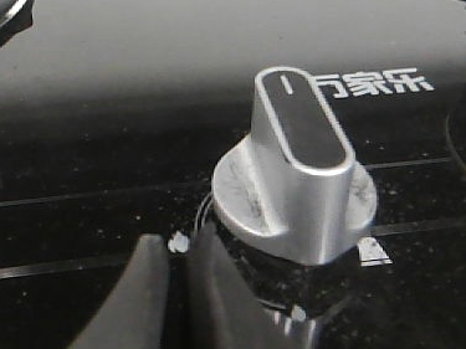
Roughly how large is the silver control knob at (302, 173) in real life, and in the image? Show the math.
Actual size: about 3.7 cm
Endpoints: (267, 253), (331, 111)
Size in pixels = sqrt((331 - 267)^2 + (253 - 111)^2) = 156 px
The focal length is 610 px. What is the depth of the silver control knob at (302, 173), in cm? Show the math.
Distance = focal length * actual size / size in pixels = 610 * 3.7 / 156 = 14.5 cm
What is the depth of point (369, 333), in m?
0.143
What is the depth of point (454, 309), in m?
0.148
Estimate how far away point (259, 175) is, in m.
0.154
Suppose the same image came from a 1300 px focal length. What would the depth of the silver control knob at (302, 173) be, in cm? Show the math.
Distance = focal length * actual size / size in pixels = 1300 * 3.7 / 156 = 30.8 cm
